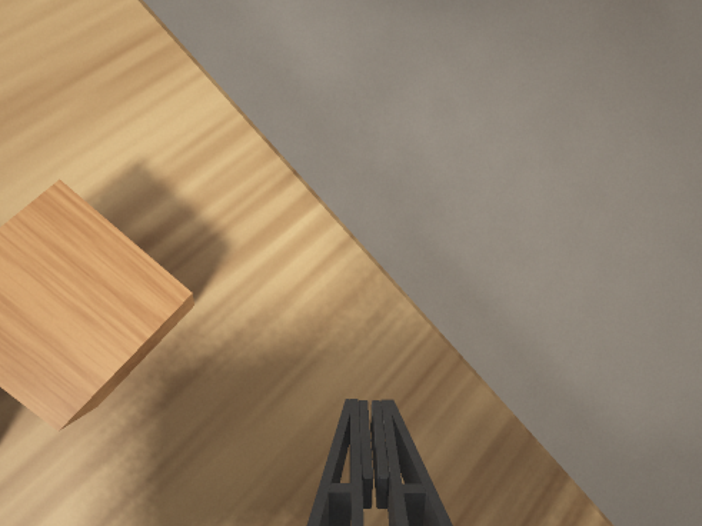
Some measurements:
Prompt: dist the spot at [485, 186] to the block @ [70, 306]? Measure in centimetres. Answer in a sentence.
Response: distance from the spot at [485, 186] to the block @ [70, 306] is roughly 120.6 cm

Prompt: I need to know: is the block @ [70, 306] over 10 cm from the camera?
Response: no

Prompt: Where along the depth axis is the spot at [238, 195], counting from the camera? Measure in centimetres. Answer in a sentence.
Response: The spot at [238, 195] lies at roughly 12.4 cm from the camera.

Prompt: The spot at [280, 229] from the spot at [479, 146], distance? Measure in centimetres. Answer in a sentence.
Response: Measured in 3D, the distance from the spot at [280, 229] to the spot at [479, 146] is 118.4 cm.

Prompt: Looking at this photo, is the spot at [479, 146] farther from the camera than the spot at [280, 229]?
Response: yes

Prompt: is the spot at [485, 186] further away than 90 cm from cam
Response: yes

